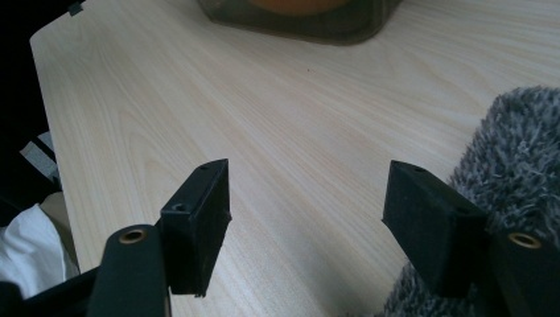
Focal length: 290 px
Operator: Camera-to-point [101, 192] range?
Robot: approx. 21.2 centimetres
Operator: distance from camera to point [291, 145]?
Robot: approx. 18.3 centimetres
Operator: Say which is nearer to the lens: point [119, 238] or point [255, 86].
Robot: point [119, 238]
Operator: Depth estimate for point [77, 97], please.
Robot: approx. 30.7 centimetres
Operator: How far is point [289, 37] from where the picture was taken?
Robot: approx. 24.8 centimetres
Operator: Could you tell me how far apart point [101, 192] and point [291, 145] really are?
Robot: approx. 14.7 centimetres
